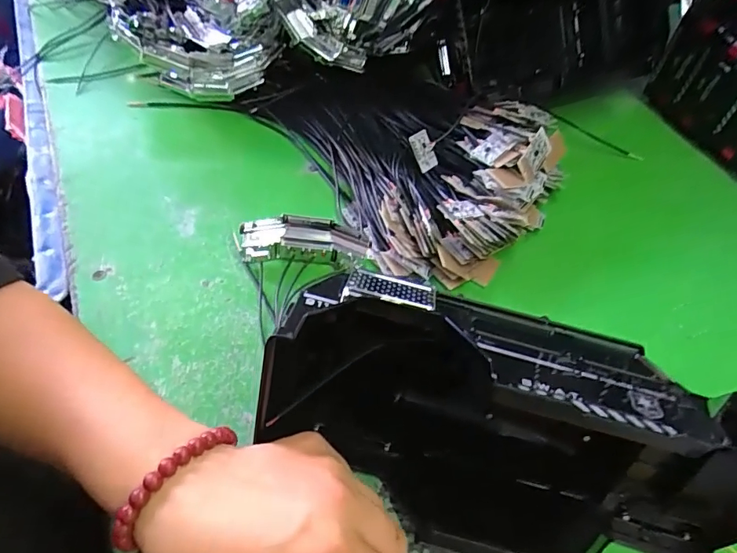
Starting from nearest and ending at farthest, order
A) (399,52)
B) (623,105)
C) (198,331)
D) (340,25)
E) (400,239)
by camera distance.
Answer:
(198,331) → (400,239) → (340,25) → (399,52) → (623,105)

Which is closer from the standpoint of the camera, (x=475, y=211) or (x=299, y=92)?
(x=475, y=211)

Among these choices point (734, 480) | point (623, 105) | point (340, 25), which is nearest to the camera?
point (734, 480)

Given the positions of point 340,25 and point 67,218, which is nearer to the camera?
point 67,218

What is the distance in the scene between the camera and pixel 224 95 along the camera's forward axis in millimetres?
483

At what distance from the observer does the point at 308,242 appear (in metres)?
0.384

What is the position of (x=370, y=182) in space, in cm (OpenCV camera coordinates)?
(0.2, -8.5, 43.9)

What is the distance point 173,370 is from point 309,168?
0.227 m

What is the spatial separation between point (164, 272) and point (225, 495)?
0.694ft

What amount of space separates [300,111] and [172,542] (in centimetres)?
40.0

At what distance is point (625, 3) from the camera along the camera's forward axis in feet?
1.792

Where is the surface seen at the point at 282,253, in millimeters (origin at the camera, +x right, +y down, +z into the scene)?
(-69, -19, 385)

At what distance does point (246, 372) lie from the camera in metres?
0.330

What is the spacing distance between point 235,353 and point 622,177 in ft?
1.346

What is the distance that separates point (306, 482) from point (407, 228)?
0.226 m

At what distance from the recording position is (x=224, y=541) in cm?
19.7

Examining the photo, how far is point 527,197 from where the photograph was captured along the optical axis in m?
0.406

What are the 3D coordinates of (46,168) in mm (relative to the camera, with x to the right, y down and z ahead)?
(-304, -102, 456)

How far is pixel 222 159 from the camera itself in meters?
0.469

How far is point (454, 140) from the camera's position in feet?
1.470

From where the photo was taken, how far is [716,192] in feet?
1.616

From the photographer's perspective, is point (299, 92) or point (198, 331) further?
point (299, 92)

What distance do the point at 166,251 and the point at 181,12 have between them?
27.8 centimetres
